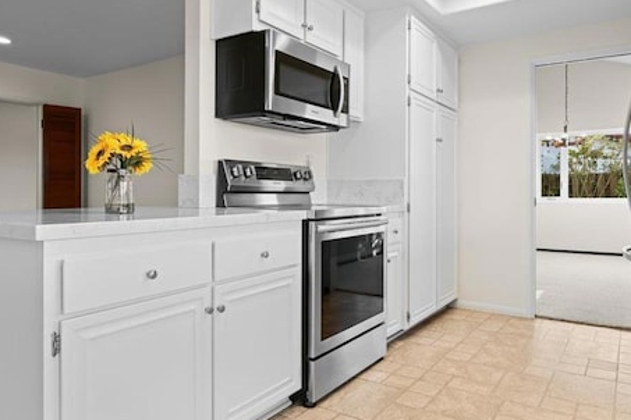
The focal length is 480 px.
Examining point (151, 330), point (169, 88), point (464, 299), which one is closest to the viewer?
point (151, 330)

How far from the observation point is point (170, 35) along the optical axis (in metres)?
4.57

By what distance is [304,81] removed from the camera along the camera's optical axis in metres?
2.67

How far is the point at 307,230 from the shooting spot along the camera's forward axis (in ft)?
7.46

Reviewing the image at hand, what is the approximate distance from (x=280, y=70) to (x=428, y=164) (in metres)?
1.45

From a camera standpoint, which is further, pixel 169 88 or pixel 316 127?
pixel 169 88

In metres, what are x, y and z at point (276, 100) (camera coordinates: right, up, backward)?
(-0.20, 0.57, -2.48)

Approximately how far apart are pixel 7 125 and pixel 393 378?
20.1 ft

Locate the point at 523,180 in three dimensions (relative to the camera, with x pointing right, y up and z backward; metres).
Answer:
(1.67, 0.24, -3.72)

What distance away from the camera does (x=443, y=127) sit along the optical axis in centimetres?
371

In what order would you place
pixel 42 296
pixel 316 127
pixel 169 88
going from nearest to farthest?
pixel 42 296 → pixel 316 127 → pixel 169 88

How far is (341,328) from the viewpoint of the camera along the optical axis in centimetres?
249

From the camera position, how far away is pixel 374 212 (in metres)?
2.71

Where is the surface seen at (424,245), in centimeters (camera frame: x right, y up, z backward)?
(79, -26, -343)

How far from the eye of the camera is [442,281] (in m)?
3.71

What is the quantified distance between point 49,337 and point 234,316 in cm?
68

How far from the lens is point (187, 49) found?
262cm

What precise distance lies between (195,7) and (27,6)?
6.88ft

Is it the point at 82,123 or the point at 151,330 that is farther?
the point at 82,123

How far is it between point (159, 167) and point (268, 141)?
112 inches

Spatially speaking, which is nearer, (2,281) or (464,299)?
(2,281)

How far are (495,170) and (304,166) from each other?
1677mm

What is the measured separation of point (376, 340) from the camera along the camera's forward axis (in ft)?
9.20
